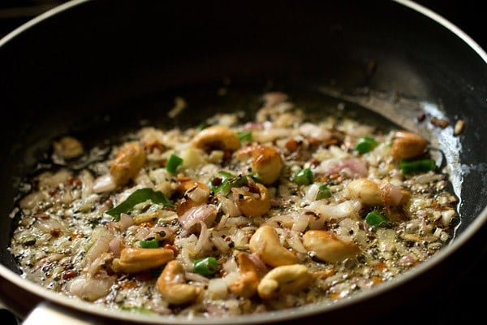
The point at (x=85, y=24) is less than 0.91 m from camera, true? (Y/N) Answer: Y.
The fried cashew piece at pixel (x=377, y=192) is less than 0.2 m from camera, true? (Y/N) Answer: N.
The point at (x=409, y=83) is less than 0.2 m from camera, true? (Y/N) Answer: N.
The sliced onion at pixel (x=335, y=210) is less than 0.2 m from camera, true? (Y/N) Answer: N.
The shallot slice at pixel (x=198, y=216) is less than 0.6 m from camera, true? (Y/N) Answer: Y.
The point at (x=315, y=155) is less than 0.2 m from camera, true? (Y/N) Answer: N.
